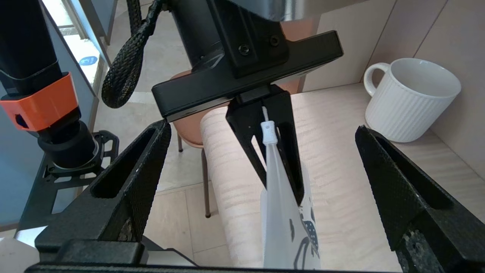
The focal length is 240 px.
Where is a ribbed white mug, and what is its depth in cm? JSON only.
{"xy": [409, 99], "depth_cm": 31.4}
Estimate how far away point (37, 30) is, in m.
0.312
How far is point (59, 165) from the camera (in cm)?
48.0
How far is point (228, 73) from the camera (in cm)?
13.6
